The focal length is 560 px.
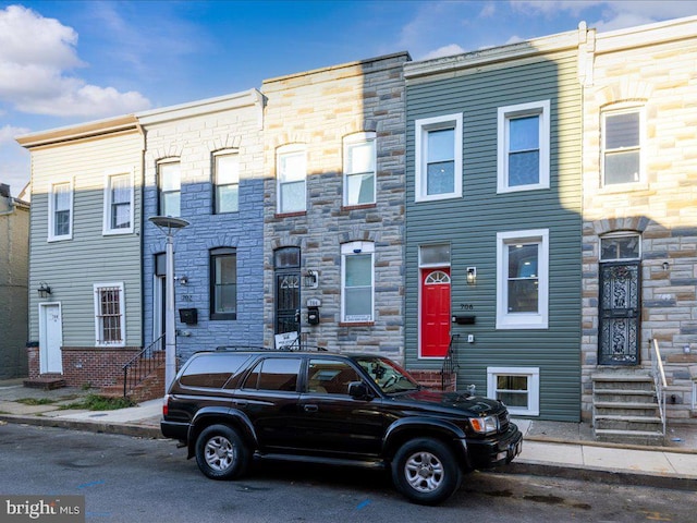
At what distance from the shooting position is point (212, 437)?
7602 mm

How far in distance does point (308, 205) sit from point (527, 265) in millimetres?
5316

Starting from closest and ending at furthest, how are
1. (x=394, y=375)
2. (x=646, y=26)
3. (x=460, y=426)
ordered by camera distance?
(x=460, y=426) → (x=394, y=375) → (x=646, y=26)

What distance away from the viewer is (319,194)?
1362 centimetres

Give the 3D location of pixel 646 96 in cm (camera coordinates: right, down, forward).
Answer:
(570, -316, 1077)

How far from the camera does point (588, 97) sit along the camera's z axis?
11188 millimetres

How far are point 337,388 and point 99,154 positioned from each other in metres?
12.8

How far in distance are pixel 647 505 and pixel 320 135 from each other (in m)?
10.1

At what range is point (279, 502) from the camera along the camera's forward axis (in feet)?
21.4

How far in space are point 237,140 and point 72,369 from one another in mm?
8392

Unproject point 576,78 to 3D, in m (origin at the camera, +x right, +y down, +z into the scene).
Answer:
(4.59, -3.67, 11.33)

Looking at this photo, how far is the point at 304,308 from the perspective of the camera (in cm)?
1356

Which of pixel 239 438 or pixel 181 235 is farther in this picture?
pixel 181 235

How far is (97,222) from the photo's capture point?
16.6 metres

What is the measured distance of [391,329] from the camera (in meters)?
12.6

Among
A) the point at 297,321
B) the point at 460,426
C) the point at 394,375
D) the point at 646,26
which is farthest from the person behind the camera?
the point at 297,321

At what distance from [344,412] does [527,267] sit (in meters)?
6.38

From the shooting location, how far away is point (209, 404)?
7.62 metres

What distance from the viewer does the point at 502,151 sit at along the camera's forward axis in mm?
11906

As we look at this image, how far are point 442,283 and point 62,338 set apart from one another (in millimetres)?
11636

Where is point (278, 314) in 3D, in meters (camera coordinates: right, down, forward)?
(-1.74, 1.31, 13.96)

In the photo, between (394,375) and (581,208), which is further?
(581,208)

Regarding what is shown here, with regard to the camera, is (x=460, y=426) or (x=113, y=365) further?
(x=113, y=365)
